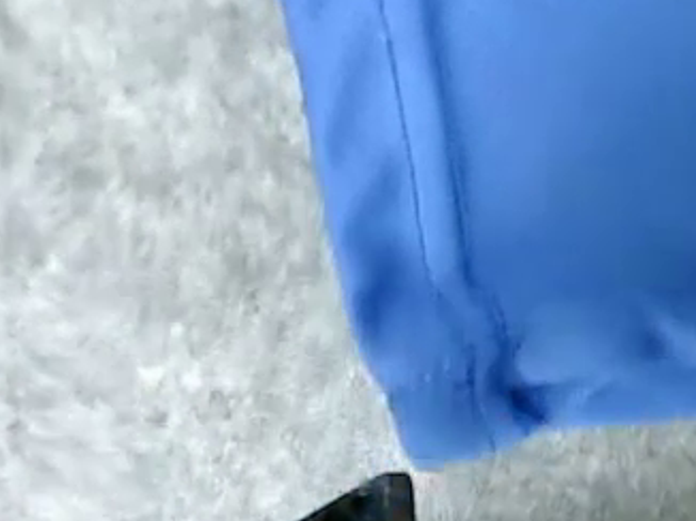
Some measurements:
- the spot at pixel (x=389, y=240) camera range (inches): 6
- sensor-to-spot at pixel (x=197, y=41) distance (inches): 6
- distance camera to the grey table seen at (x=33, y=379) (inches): 7
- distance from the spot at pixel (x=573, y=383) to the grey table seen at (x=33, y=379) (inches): 4
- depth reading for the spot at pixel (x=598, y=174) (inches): 6
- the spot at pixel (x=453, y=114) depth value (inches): 5
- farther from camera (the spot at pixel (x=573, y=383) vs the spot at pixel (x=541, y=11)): spot at pixel (x=573, y=383)
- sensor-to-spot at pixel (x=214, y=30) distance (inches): 5
